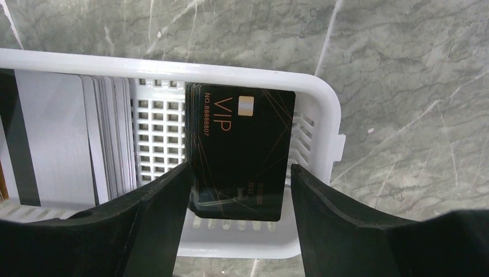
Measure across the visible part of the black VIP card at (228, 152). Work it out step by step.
True size ~ 5.9 cm
Edge pixels: (187, 149), (287, 157)
Size in pixels = sqrt((287 - 187)**2 + (157 - 149)**2) = 100 px
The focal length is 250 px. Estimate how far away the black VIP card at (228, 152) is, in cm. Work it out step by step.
Depth = focal length * true size / size in pixels = 250 * 5.9 / 100 = 14.8 cm
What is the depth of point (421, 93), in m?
0.162
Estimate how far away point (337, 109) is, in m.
0.132
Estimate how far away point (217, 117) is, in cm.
14.0
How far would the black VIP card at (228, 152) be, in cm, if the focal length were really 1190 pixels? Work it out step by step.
Depth = focal length * true size / size in pixels = 1190 * 5.9 / 100 = 70.2 cm
